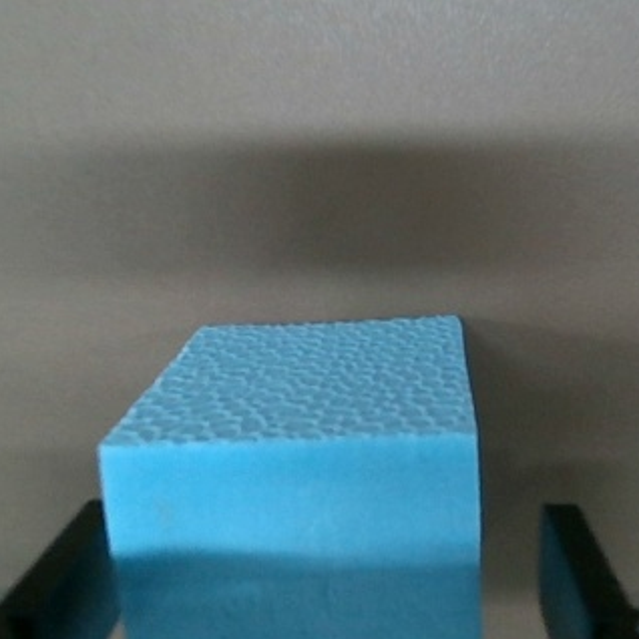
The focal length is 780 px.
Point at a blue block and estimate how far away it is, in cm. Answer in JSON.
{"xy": [290, 483], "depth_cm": 11.5}
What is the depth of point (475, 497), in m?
0.114
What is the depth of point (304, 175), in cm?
15.7
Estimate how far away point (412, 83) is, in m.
0.152
